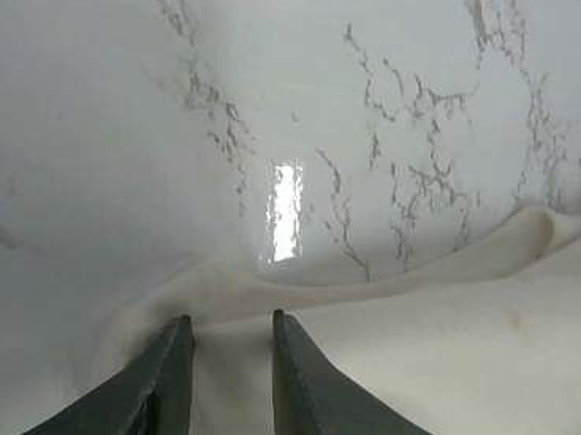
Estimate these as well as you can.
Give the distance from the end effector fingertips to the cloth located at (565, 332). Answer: 114 millimeters
